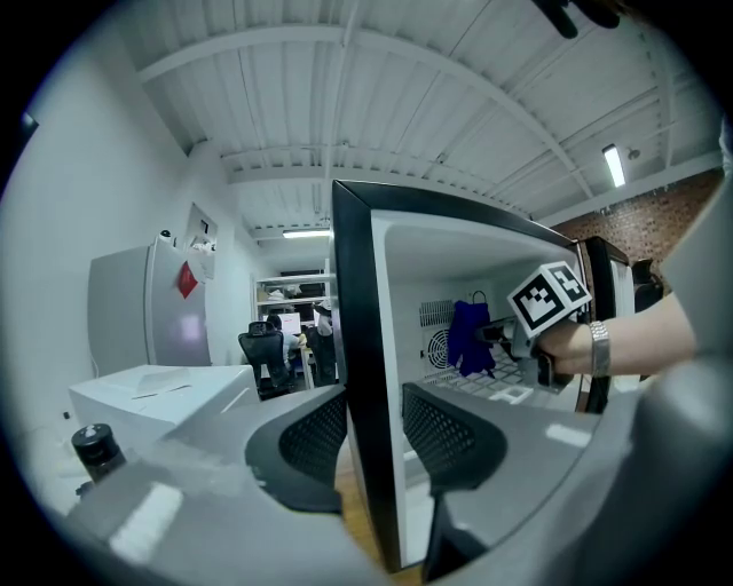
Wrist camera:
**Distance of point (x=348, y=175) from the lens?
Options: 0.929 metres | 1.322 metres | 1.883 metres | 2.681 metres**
1.883 metres

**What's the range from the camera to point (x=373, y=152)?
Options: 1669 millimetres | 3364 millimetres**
1669 millimetres

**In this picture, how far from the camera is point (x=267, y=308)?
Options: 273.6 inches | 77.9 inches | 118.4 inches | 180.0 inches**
118.4 inches

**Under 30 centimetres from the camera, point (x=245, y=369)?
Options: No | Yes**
No

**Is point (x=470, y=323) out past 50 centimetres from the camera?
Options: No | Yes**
No

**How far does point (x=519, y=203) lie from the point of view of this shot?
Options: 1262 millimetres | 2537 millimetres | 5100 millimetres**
2537 millimetres

